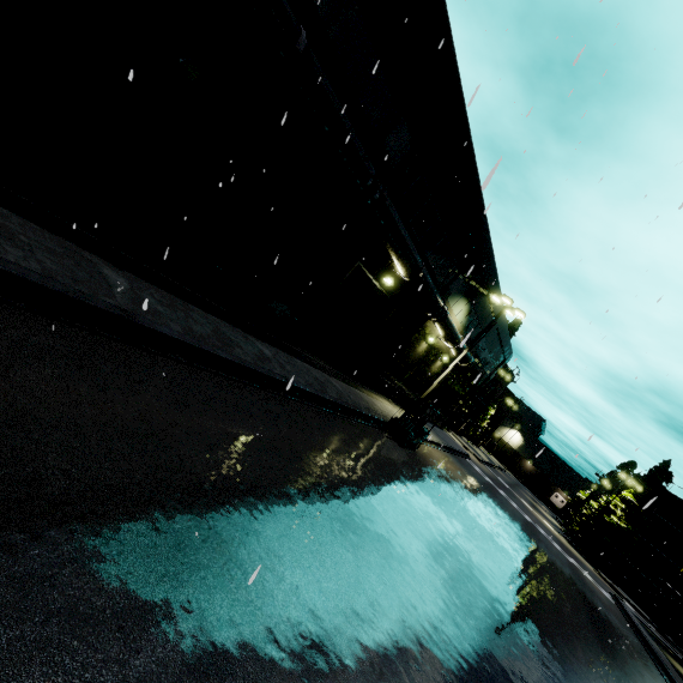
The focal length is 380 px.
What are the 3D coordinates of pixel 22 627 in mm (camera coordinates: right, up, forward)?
(-2029, -1823, 2459)

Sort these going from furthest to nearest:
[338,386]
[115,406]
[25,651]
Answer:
[338,386]
[115,406]
[25,651]

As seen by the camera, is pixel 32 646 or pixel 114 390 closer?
pixel 32 646

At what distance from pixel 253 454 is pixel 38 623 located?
158 inches

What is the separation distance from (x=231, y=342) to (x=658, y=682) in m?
22.6

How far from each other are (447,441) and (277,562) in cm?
3120

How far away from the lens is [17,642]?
238cm

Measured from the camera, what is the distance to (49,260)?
625 centimetres

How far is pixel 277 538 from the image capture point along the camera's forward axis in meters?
5.12

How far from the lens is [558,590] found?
16696mm

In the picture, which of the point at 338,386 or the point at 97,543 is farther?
the point at 338,386

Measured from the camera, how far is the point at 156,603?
322 centimetres

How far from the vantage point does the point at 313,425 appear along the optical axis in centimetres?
1023

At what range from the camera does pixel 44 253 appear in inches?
250

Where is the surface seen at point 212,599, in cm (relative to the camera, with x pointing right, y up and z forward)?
(-122, -245, 364)

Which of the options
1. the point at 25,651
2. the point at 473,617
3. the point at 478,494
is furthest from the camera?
the point at 478,494

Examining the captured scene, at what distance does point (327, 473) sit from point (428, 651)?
351cm

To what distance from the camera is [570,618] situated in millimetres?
13870

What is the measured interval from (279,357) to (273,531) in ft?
25.5

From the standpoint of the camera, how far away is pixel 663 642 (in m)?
28.2

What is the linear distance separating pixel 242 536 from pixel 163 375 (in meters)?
3.13

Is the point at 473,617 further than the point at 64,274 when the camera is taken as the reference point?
Yes

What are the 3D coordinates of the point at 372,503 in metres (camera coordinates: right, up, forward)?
(0.70, -3.71, 8.71)
